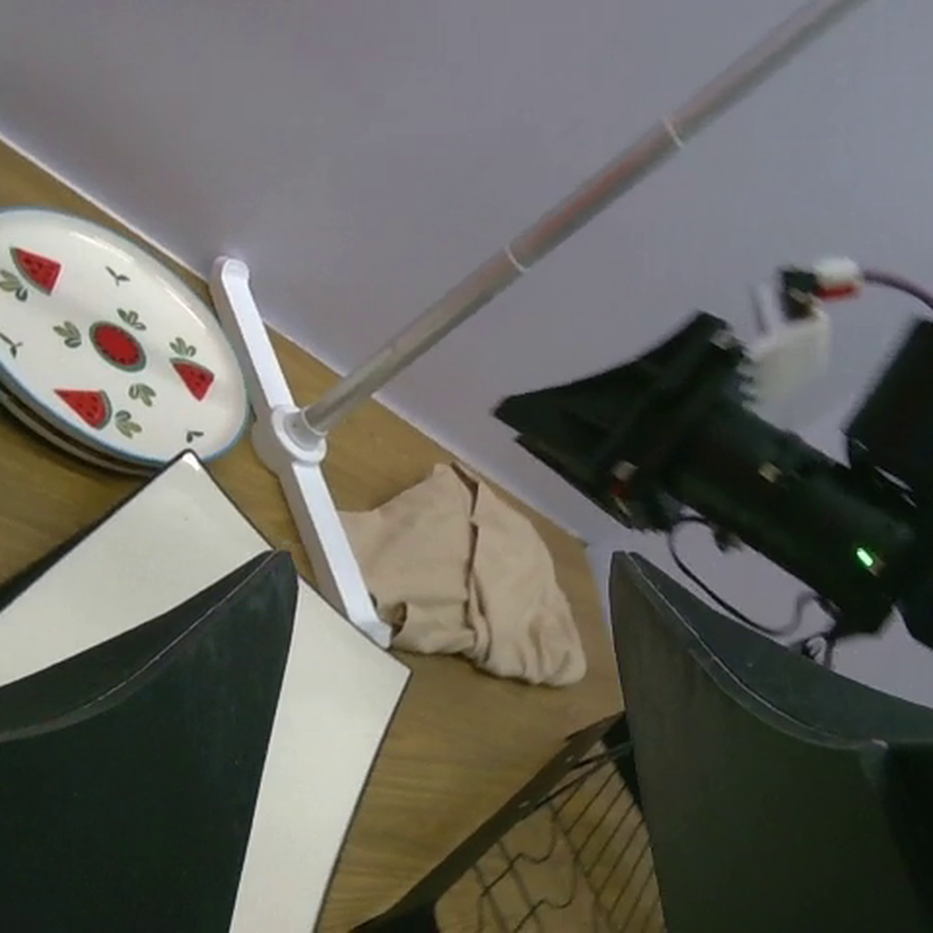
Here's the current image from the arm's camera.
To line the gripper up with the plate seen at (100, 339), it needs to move 0.250 m to the left.
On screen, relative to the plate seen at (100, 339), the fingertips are lower.
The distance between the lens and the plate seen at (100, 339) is 0.506 m.
